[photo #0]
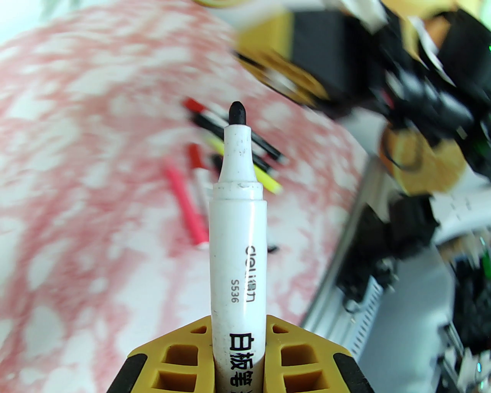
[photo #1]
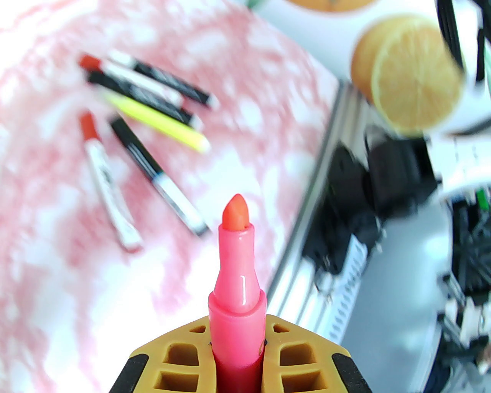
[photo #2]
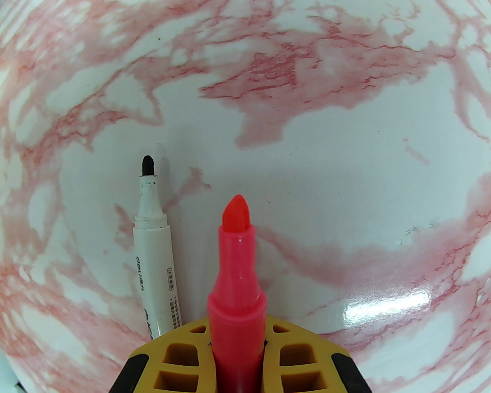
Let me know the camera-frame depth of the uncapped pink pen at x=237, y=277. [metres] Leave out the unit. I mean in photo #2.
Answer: 0.06
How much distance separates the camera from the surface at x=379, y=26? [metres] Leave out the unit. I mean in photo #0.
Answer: 0.11
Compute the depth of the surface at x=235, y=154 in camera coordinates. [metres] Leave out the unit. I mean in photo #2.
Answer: 0.09
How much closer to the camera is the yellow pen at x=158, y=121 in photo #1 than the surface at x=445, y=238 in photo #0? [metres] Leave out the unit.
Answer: 0.04
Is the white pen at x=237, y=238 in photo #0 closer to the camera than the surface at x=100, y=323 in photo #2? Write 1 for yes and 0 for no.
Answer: 1
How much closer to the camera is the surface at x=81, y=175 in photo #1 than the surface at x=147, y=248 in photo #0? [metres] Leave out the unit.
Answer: 0.05
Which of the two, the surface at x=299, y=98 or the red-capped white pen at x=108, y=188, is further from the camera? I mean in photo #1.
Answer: surface at x=299, y=98
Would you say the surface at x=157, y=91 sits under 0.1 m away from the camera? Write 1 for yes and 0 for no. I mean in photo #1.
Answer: 0
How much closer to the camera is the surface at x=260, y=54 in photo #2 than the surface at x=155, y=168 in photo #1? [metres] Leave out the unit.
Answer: 0.13
